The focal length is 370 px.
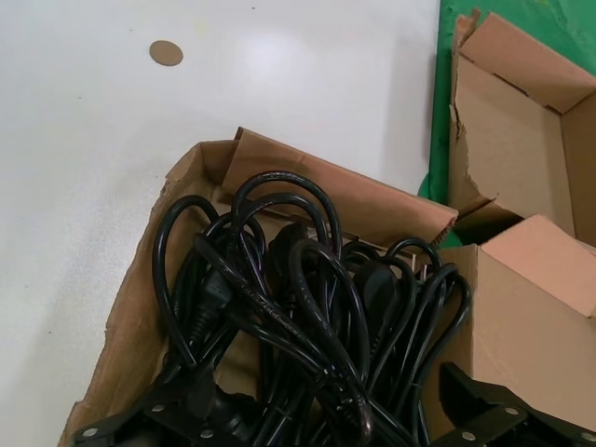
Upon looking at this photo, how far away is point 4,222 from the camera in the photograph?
21.5cm

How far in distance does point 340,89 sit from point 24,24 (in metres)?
0.258

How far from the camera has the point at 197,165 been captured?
23.7cm

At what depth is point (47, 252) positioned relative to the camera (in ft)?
0.712

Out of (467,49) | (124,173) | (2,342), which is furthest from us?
(467,49)

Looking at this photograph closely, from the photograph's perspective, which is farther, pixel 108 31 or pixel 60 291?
pixel 108 31

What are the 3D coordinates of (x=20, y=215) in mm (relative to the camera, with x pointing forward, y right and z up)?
(219, -170, 6)

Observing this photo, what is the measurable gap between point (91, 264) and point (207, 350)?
3.55 inches

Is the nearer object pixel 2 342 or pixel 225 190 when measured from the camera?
pixel 2 342

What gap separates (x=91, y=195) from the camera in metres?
0.239

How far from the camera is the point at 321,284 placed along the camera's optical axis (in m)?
0.198

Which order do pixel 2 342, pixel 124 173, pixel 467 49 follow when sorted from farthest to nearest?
pixel 467 49 > pixel 124 173 > pixel 2 342

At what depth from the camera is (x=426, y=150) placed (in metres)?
0.366

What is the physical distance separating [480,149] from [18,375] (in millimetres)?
427

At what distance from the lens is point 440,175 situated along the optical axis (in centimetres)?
34.9

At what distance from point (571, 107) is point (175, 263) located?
0.511 metres

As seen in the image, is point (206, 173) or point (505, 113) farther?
point (505, 113)

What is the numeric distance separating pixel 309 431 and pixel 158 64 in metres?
0.291

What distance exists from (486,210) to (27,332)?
327 mm

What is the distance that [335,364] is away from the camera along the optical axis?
170 mm

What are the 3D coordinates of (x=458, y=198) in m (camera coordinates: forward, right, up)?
(0.308, 0.134, 0.023)

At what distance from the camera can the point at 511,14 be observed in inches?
20.45

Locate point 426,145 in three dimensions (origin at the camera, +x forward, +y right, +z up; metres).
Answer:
(0.369, 0.129, 0.081)
